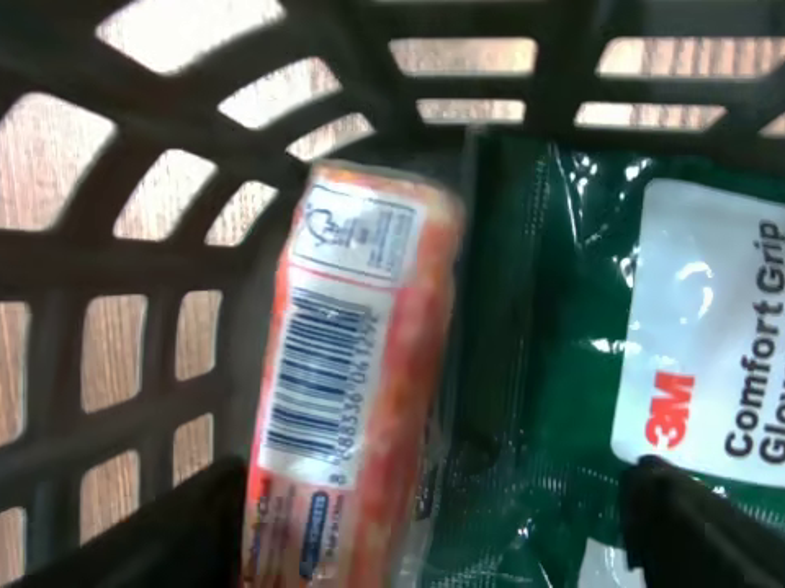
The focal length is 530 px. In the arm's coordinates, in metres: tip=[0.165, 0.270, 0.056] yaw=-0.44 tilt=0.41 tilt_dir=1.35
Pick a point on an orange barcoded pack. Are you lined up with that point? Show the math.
Orange barcoded pack: at (349, 360)
Spot straight below the gripper: (459, 403)
Error right in the picture: about -0.011 m
Error up in the picture: about 0.026 m
Picture right, in the arm's axes = (cos(yaw), sin(yaw)) = (cos(-0.44), sin(-0.44)) = (0.905, -0.426)
Picture up, in the arm's axes = (-sin(yaw), cos(yaw)) = (0.426, 0.905)
Move = error right * picture right + error up * picture up = -0.011 * (0.905, -0.426) + 0.026 * (0.426, 0.905) = (0.001, 0.028) m
New position = tip + move = (0.165, 0.270) + (0.001, 0.028) = (0.166, 0.298) m
Length of the move = sqrt(0.001^2 + 0.028^2) = 0.028 m
Lined up (within 0.02 m)? 0.028 >= 0.02, so no
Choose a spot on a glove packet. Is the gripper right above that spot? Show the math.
Glove packet: at (771, 329)
Spot straight below the gripper: (459, 403)
Error right in the picture: about 0.081 m
Error up in the picture: about 0.024 m
Picture right, in the arm's axes = (cos(yaw), sin(yaw)) = (cos(-0.44), sin(-0.44)) = (0.905, -0.426)
Picture up, in the arm's axes = (-sin(yaw), cos(yaw)) = (0.426, 0.905)
Move = error right * picture right + error up * picture up = 0.081 * (0.905, -0.426) + 0.024 * (0.426, 0.905) = (0.084, -0.013) m
New position = tip + move = (0.165, 0.270) + (0.084, -0.013) = (0.249, 0.257) m
Length of the move = sqrt(0.084^2 + (-0.013)^2) = 0.085 m
Lined up (within 0.02 m)? 0.085 >= 0.02, so no
